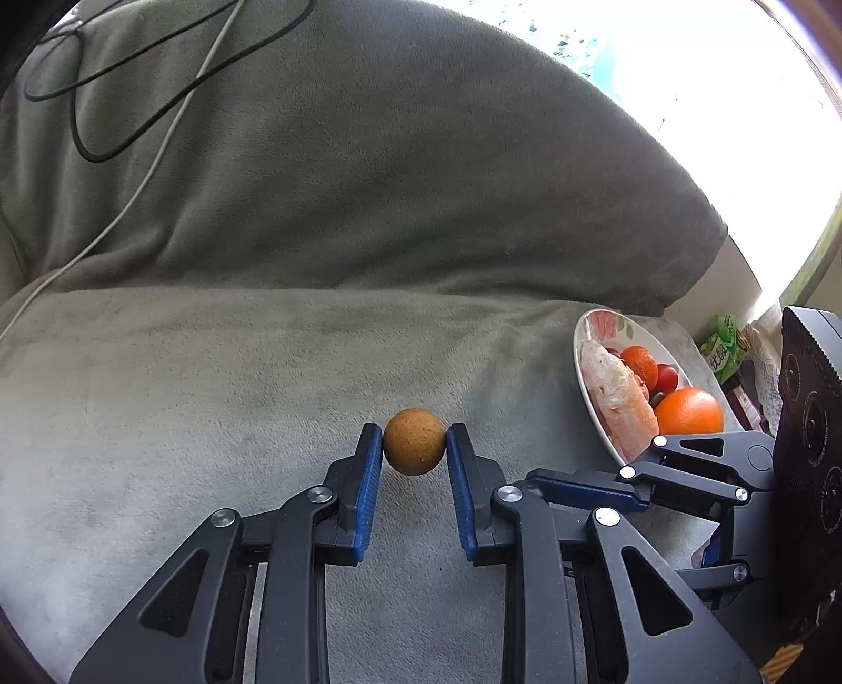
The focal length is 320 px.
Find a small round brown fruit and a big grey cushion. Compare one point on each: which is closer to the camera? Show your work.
Small round brown fruit: at (414, 441), depth ≈ 11.5 cm
Big grey cushion: at (369, 184), depth ≈ 18.6 cm
Compare the depths: 11.5 < 18.6
Answer: small round brown fruit
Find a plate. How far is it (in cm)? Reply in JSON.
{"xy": [605, 327], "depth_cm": 24.2}
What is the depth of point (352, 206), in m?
0.195
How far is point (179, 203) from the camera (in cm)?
15.4
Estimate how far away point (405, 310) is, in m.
0.208
